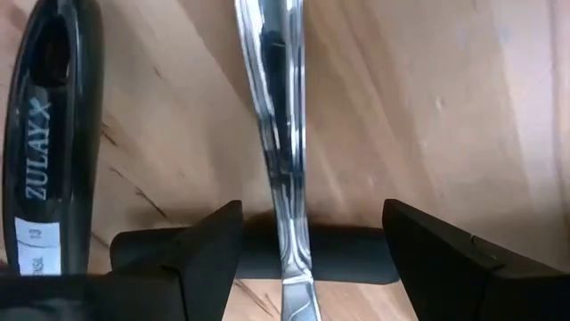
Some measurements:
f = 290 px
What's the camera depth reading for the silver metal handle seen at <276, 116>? The silver metal handle seen at <276, 116> sits about 91 mm away.
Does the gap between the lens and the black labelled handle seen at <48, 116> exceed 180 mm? Nope.
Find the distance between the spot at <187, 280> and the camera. It's 60 mm away.
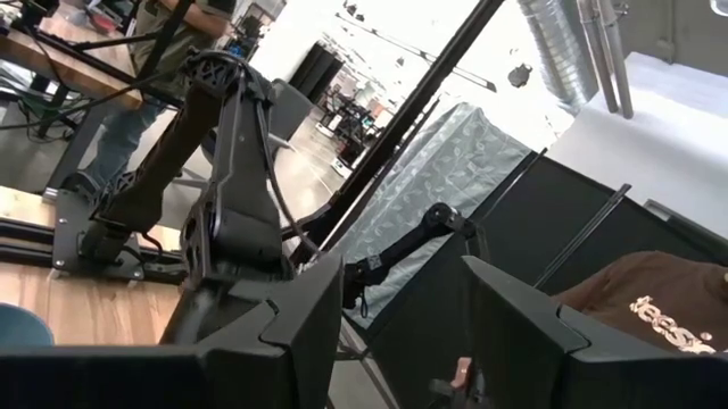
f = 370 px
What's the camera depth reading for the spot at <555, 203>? The spot at <555, 203> sits about 2075 mm away.
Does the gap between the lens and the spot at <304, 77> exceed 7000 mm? Nope.
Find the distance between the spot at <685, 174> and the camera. It's 2899 mm away.
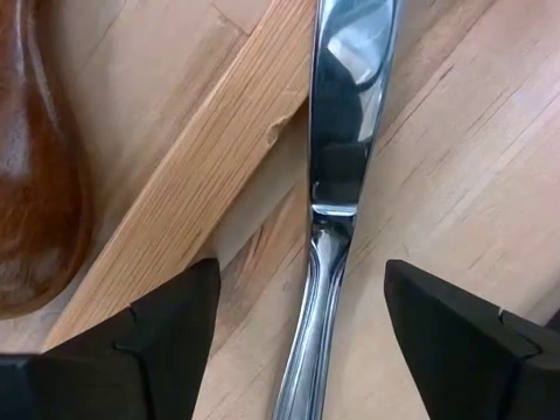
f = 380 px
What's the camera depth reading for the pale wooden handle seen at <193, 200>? The pale wooden handle seen at <193, 200> sits about 88 mm away.
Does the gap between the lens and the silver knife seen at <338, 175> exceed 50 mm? Yep.
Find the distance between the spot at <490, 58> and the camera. It's 98 mm away.
